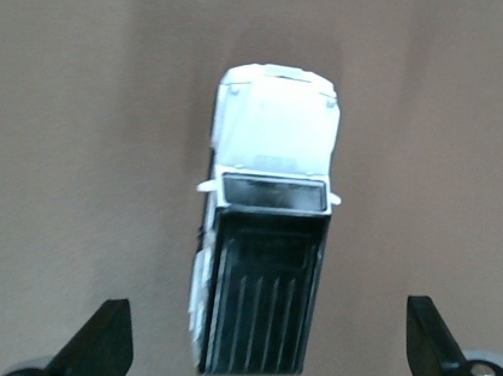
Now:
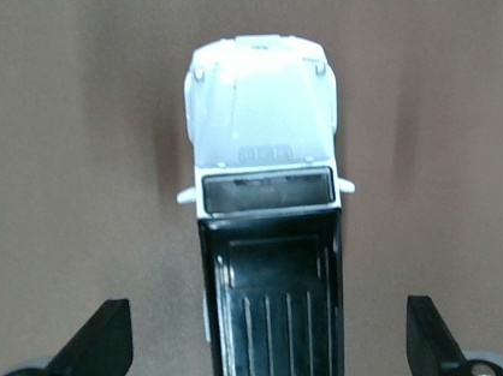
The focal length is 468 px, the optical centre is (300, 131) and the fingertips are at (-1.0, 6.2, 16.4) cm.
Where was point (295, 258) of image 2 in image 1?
[288, 249]
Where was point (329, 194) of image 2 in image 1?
[321, 203]
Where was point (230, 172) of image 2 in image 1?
[246, 173]
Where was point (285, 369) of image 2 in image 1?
[262, 340]
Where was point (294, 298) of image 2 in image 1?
[281, 282]
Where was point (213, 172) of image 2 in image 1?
[232, 170]
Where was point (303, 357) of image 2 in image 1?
[278, 332]
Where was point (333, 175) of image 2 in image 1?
[326, 189]
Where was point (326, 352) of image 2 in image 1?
[297, 329]
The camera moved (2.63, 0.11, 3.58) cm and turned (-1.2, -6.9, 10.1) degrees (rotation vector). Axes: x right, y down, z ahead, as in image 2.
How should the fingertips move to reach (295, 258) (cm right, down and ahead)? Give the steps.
Same point in image 1: (288, 249)
Lens distortion: small
Without the rotation = (288, 249) rotated by (1.2, 6.9, -10.1) degrees = (364, 235)
Disparity in x = 364 − 295 = 69 px
Pixels from centre = 364 − 300 = 64 px
Depth = (focal length × move right − pixels from centre × move ahead) ÷ disparity = (468 × 2.63 − 64 × 3.58) ÷ 69 = (1230.84 − 229.12) ÷ 69 = 1001.72 ÷ 69 = 14.5 cm
Right of the camera = (x − centre x) × depth ÷ focal length = (295 − 300) × 14.5 ÷ 468 = -0.2 cm
Down from the camera = (y − centre y) × depth ÷ focal length = (258 − 131) × 14.5 ÷ 468 = 3.9 cm
Offset = (right, down, depth) − fingertips = (-0.2, 3.9, 14.5) − (-1.0, 6.2, 16.4) = (0.8, -2.3, -1.9) cm
Between the fingers? no
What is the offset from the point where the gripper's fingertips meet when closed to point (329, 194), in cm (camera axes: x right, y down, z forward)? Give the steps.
Same point in image 1: (321, 203)
Lens distortion: small
Without the rotation = (321, 203) rotated by (1.2, 6.9, -10.1) degrees = (389, 184)
Disparity in x = 389 − 329 = 60 px
Pixels from centre = 389 − 300 = 89 px
Depth = (focal length × move right − pixels from centre × move ahead) ÷ disparity = (468 × 2.63 − 89 × 3.58) ÷ 60 = (1230.84 − 318.62) ÷ 60 = 912.22 ÷ 60 = 15.2 cm
Right of the camera = (x − centre x) × depth ÷ focal length = (329 − 300) × 15.2 ÷ 468 = 0.9 cm
Down from the camera = (y − centre y) × depth ÷ focal length = (194 − 131) × 15.2 ÷ 468 = 2.0 cm
Offset = (right, down, depth) − fingertips = (0.9, 2.0, 15.2) − (-1.0, 6.2, 16.4) = (1.9, -4.2, -1.2) cm
Between the fingers? no
